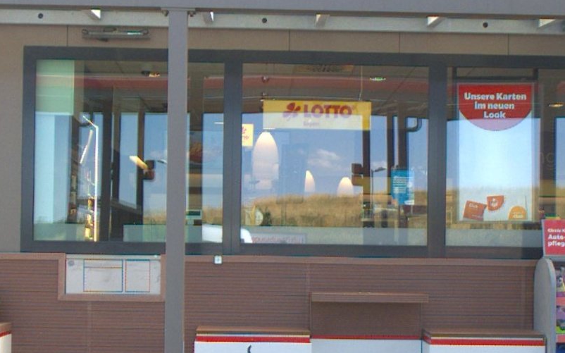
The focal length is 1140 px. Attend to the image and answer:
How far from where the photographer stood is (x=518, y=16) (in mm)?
8907

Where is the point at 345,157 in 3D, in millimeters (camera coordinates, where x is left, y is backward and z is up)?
(-964, -17478, 278)

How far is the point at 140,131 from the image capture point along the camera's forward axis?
47.8 feet

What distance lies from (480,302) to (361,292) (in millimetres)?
1183

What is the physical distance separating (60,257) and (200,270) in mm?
1248

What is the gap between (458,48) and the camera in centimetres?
1039

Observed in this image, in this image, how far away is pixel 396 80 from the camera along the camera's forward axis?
1293cm

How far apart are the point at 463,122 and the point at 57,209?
13.0 feet

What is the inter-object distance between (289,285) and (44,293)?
7.16 feet

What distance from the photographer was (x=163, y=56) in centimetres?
1031

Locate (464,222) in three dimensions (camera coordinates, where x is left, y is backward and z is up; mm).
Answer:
(-1698, -10608, -406)

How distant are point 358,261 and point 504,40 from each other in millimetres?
2331

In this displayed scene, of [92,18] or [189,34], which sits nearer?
[189,34]

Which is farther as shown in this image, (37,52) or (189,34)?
(37,52)

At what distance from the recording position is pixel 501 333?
973 cm

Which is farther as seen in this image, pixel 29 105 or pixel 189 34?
pixel 29 105

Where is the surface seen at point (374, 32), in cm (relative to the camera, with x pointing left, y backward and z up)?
(-83, -1035, 123)

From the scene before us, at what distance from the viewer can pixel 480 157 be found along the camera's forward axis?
10660 millimetres

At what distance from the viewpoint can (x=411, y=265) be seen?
33.5 feet

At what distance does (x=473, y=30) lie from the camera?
407 inches

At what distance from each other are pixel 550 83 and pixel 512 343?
162 inches
